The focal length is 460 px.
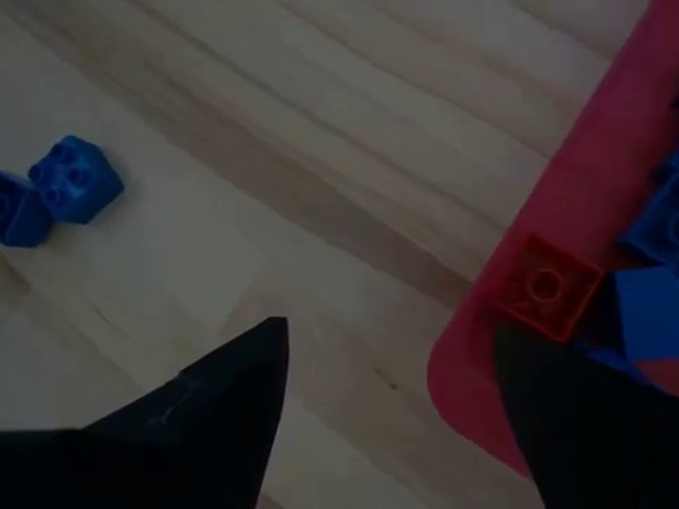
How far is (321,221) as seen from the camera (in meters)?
0.22

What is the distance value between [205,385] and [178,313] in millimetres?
174

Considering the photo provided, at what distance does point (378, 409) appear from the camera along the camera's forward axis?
0.21 m

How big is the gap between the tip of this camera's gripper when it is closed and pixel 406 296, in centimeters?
10.1

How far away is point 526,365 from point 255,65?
20.4 cm

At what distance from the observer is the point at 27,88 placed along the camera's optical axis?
0.27 metres

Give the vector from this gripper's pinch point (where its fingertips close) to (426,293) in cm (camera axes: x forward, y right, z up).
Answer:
(9.8, 2.6, 0.1)

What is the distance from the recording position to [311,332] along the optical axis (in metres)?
0.22

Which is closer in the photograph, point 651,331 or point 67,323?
point 651,331

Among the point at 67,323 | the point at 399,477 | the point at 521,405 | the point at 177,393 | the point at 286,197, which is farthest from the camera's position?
the point at 67,323

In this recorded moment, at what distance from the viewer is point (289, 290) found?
0.22 metres

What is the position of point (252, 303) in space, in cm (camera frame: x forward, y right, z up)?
(22.5, -4.2, -2.4)

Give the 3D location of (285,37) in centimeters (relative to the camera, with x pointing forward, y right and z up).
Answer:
(23.2, -2.7, 11.0)

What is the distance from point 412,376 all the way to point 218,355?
13.8 cm

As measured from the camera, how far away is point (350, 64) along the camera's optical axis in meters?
0.22

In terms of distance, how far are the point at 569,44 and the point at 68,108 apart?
0.856 ft

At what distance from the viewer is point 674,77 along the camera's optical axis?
19.0cm

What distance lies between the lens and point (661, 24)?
0.632ft

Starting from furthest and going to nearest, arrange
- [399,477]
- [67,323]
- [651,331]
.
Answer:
[67,323] > [399,477] > [651,331]

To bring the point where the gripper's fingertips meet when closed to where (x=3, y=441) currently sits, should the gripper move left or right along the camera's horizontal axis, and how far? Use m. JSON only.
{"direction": "left", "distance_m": 0.039}

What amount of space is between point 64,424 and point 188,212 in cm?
13.1

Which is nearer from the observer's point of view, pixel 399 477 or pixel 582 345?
pixel 582 345

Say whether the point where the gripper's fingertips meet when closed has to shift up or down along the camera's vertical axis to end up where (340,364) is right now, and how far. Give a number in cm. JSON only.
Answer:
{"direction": "down", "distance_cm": 3.2}

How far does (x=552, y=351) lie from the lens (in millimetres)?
84

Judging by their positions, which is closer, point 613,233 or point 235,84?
point 613,233

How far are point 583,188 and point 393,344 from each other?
0.351 feet

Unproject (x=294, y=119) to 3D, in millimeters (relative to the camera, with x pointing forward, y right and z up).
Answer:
(228, -22, 67)
